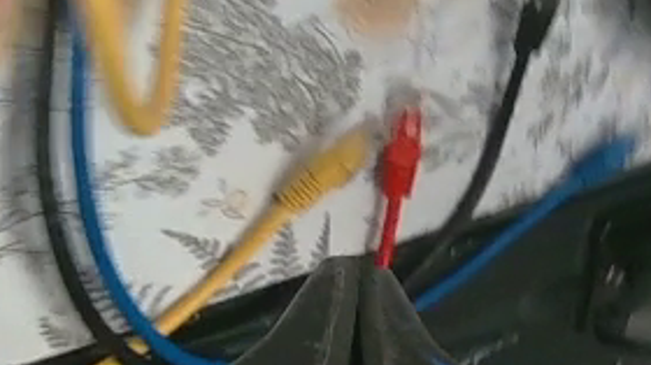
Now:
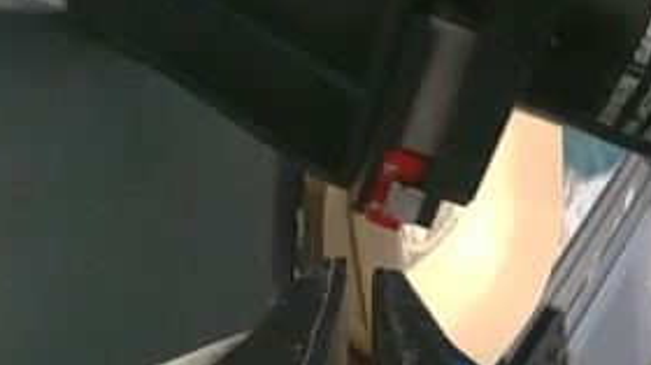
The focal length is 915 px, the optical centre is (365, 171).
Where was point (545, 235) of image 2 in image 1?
out of view
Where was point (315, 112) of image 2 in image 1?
out of view
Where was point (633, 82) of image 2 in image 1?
out of view
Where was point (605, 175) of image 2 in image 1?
out of view
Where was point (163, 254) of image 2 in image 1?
out of view
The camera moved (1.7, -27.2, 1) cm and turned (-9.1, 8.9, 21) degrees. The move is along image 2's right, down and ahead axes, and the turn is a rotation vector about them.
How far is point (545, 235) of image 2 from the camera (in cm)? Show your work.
Same point in image 1: out of view, so can't triangulate
Depth by eye ≈ 44.1 cm
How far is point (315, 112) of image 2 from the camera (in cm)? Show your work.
Same point in image 1: out of view, so can't triangulate
Depth by eye ≈ 18.7 cm
